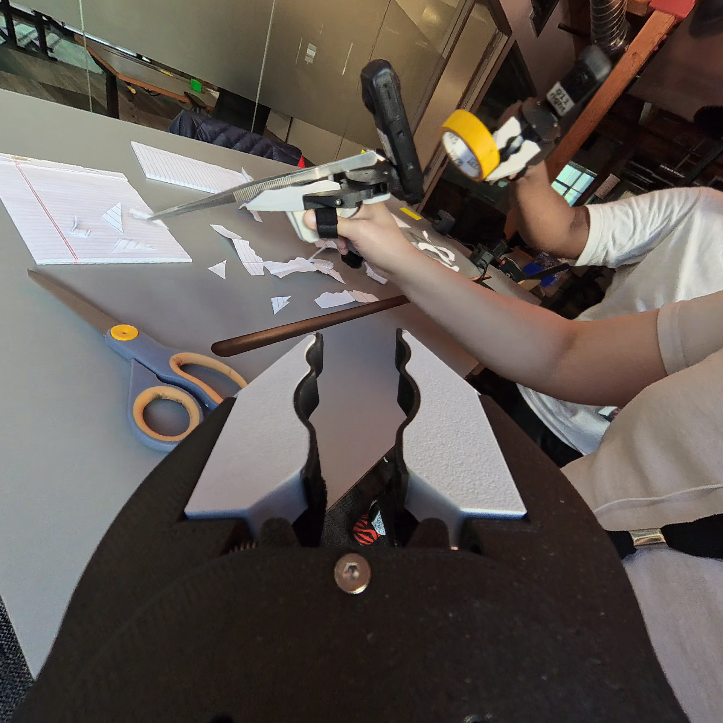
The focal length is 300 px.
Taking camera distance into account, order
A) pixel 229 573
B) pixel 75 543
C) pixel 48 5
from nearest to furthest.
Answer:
pixel 229 573 → pixel 75 543 → pixel 48 5

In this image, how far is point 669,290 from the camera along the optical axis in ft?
1.812

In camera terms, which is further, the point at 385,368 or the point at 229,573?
the point at 385,368

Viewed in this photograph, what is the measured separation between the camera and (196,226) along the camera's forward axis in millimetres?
411

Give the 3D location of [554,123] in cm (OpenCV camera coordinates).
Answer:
(27.1, -33.4, 42.6)

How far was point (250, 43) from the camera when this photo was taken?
1830mm

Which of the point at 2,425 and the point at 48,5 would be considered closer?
the point at 2,425

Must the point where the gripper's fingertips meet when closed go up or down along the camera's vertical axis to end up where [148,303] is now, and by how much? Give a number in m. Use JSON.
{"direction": "up", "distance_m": 0.039}

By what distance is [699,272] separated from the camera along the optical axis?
525mm

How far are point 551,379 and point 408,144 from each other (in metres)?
0.313

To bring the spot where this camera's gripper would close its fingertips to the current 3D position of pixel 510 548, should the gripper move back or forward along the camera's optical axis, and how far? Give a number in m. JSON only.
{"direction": "back", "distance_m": 0.096}

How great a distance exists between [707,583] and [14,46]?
6.414 m

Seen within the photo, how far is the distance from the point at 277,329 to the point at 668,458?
0.347 meters

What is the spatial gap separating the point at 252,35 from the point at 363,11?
0.918 metres

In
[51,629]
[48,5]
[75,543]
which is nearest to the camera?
[51,629]

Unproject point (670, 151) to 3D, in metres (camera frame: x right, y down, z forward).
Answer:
(4.870, -3.303, 4.781)

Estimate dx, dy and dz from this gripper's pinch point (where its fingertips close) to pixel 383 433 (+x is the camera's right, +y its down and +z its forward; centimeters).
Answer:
(2.2, 8.4, 14.0)

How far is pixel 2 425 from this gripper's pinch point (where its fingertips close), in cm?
20.9

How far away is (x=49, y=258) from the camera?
265 mm

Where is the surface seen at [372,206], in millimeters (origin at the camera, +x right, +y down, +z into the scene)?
(13, -175, 344)

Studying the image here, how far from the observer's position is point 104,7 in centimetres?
137.5

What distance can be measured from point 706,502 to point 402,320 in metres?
0.358

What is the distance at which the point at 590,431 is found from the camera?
2.312ft

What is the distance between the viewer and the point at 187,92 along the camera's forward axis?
8.109 feet

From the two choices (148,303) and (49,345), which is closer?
(49,345)

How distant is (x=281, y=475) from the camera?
70 millimetres

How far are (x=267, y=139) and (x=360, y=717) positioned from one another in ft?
4.567
